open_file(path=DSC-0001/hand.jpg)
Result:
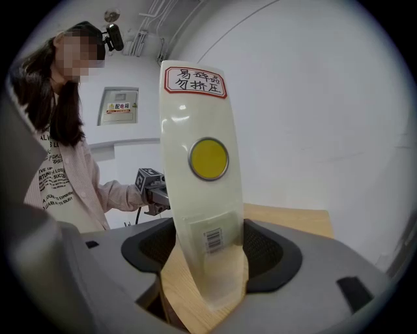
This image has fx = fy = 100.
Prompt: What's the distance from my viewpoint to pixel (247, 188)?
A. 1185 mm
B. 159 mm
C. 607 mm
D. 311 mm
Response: C.

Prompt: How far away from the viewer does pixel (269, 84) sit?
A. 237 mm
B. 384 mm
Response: B.

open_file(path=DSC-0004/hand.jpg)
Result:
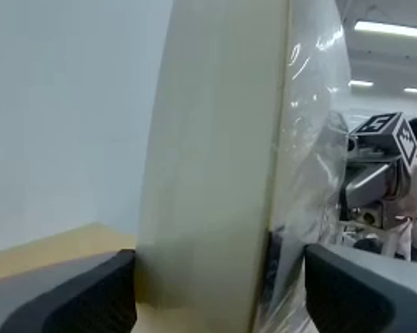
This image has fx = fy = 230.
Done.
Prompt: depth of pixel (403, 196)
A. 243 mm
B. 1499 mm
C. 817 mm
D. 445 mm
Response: A.

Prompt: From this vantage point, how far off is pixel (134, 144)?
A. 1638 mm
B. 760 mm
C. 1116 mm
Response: B.

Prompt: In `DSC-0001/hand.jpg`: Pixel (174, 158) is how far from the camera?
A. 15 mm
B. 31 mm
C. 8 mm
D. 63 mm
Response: D.

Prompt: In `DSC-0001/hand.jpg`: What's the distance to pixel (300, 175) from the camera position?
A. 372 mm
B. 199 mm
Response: A.

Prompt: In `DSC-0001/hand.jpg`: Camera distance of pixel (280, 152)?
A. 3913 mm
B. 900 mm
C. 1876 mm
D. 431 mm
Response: D.

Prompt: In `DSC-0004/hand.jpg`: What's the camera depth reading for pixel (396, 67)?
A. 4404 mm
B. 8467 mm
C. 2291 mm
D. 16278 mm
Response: A.

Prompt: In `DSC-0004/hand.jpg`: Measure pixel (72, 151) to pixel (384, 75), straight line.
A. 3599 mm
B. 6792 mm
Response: B.

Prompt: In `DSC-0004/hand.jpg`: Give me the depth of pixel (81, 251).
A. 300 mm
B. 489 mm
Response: B.

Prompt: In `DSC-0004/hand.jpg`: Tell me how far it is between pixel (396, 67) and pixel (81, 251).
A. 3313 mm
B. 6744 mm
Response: B.

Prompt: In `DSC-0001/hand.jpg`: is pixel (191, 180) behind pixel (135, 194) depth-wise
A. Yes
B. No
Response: B.

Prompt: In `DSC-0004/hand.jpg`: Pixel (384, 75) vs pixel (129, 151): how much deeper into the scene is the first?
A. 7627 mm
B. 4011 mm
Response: B.

